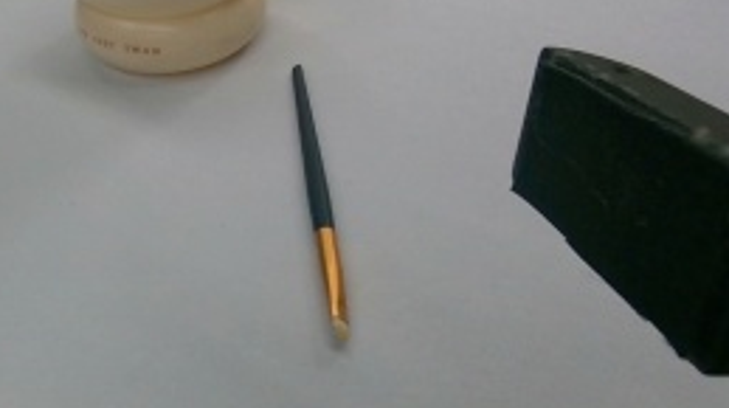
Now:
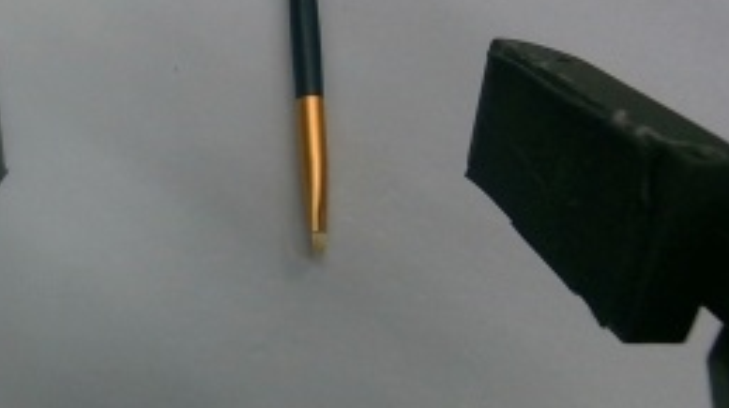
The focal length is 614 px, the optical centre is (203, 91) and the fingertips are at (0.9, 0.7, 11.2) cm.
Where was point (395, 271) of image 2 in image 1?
[416, 357]
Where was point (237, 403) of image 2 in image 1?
out of view
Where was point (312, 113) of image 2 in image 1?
[327, 240]
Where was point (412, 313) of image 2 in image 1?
[439, 392]
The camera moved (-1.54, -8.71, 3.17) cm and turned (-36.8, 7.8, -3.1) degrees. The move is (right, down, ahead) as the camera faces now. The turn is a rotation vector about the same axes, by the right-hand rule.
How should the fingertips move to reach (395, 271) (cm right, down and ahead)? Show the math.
Match in image 1: (416, 357)
Lens distortion: small
Corrected for the turn = (416, 357) rotated by (36.8, -7.8, 3.1) degrees = (311, -49)
Parallax in y = -49 - 271 = -320 px
Pixels from centre = -49 - 91 = -140 px
Depth = (focal length * move down - pixels from centre * move ahead) / parallax = (614 * (-8.71) - (-140) * 3.17) / (-320) = (-5347.94 - (-443.8)) / (-320) = -4904.14 / (-320) = 15.3 cm
Right of the camera = (x - centre x) * depth / focal length = (395 - 203) * 15.3 / 614 = 4.8 cm
Down from the camera = (y - centre y) * depth / focal length = (271 - 91) * 15.3 / 614 = 4.5 cm
Offset = (right, down, depth) - fingertips = (4.8, 4.5, 15.3) - (0.9, 0.7, 11.2) = (3.9, 3.8, 4.1) cm
Between the fingers? no
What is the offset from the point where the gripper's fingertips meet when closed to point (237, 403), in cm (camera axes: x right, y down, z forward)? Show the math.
Match in image 1: out of view, so can't triangulate
Depth by eye ≈ 14.4 cm
Right of the camera = (x - centre x) * depth / focal length = (237 - 203) * 14.4 / 614 = 0.8 cm
Down from the camera = (y - centre y) * depth / focal length = (403 - 91) * 14.4 / 614 = 7.3 cm
Offset = (right, down, depth) - fingertips = (0.8, 7.3, 14.4) - (0.9, 0.7, 11.2) = (-0.1, 6.6, 3.2) cm
Between the fingers? no
